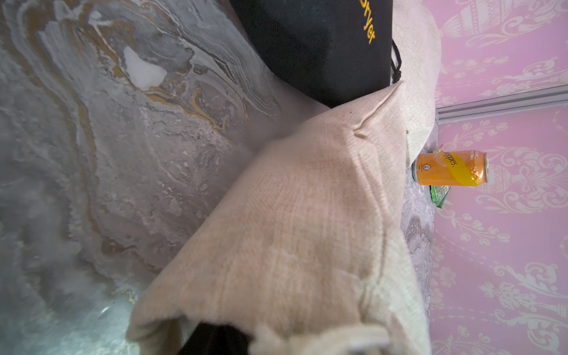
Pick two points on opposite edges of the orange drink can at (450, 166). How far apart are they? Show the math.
Actual span ≈ 6.2 cm
Edges: (450, 152), (450, 185)
Span in the image = 185 - 152 = 33 px
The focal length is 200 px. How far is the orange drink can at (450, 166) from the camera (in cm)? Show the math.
Distance = focal length × actual span / span in the image = 200 × 6.2 / 33 = 37.6 cm
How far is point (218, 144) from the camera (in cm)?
14.3
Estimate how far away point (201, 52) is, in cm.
13.5
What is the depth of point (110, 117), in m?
0.10
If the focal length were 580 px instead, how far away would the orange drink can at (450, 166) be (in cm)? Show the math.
Distance = focal length × actual span / span in the image = 580 × 6.2 / 33 = 109.0 cm
